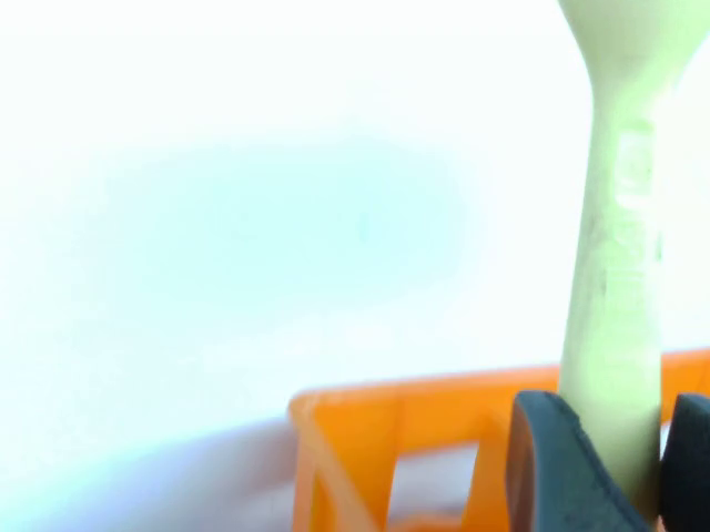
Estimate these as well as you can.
Of pixel [559, 509] and pixel [655, 463], the lower depth value goes to pixel [559, 509].
The camera sees pixel [565, 420] at a depth of 0.098 m.
In this photo, of pixel [559, 466] and pixel [681, 483], the more distant one is pixel [681, 483].
In this image, the depth of pixel [661, 482] is roughly 0.111 m.
A string stretched from pixel [661, 482] to pixel [565, 420] would measure 0.028 m.
